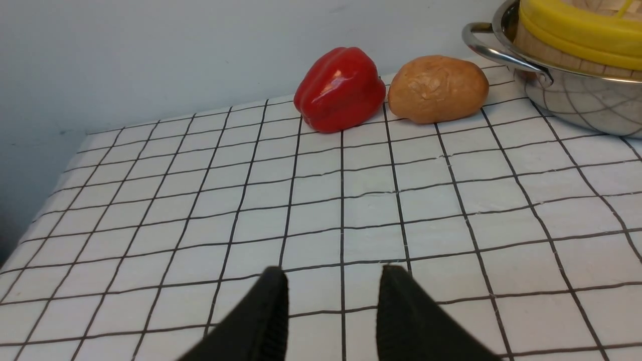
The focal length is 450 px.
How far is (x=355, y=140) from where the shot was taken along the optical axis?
1.497 ft

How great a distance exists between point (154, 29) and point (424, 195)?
359mm

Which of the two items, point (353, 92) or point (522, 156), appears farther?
point (353, 92)

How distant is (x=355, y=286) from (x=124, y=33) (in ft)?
1.318

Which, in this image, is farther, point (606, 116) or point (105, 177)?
point (105, 177)

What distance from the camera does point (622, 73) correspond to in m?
0.336

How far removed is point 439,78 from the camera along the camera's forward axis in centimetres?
41.5

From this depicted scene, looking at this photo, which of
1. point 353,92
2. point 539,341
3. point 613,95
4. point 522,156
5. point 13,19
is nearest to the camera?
point 539,341

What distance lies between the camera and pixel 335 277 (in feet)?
1.055

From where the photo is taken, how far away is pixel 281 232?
1.212 feet

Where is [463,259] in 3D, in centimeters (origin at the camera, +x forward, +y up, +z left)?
(31.2, -5.1, -9.7)

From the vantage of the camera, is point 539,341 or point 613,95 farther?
point 613,95

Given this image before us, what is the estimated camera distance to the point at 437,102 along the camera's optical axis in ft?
1.382

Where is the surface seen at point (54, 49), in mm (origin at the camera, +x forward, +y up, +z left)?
(523, 157, 308)

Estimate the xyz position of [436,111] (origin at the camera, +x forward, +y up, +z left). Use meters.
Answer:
(0.430, 0.071, -0.108)

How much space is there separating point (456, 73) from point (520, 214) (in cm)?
15.0

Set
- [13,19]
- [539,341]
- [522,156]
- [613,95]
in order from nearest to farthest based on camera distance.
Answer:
[539,341]
[613,95]
[522,156]
[13,19]

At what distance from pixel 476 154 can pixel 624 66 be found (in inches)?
4.89

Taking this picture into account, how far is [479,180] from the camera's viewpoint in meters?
0.374

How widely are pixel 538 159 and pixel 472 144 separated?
0.187 feet

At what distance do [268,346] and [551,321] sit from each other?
0.775ft

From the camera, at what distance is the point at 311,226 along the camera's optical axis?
1.207 feet

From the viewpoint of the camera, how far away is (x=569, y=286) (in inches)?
11.08
